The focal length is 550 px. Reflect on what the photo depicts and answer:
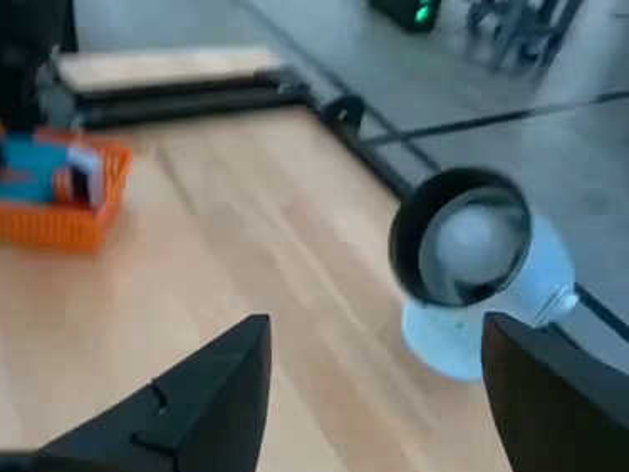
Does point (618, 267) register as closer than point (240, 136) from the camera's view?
No

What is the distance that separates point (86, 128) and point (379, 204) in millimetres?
348

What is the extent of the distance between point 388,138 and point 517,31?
1441mm

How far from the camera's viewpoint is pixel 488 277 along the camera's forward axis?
1.309 feet

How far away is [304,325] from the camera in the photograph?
0.484 metres

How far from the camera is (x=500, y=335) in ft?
0.310

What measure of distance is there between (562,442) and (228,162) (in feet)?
1.975

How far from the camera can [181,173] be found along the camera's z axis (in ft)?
2.023

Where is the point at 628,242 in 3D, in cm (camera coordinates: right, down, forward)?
(129.9, 2.8, 220.3)

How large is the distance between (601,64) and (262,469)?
4.167 meters

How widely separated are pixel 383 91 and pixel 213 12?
3.678ft

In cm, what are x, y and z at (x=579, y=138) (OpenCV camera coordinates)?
(140.3, -51.4, 283.5)

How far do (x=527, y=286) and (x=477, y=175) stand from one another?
9.3 cm

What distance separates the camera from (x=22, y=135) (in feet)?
1.770

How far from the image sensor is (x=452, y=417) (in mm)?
438

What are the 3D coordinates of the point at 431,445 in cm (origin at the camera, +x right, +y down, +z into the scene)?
(9.1, 16.2, 41.6)

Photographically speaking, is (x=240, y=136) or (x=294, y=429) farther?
(x=240, y=136)

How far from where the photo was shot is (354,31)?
3.342 m

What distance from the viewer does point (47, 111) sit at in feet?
1.968

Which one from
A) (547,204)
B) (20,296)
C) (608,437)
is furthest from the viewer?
(547,204)

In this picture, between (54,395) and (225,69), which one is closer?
(54,395)

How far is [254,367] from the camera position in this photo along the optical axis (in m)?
0.088

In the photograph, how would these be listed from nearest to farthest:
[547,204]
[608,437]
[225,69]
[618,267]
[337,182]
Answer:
[608,437]
[337,182]
[225,69]
[618,267]
[547,204]
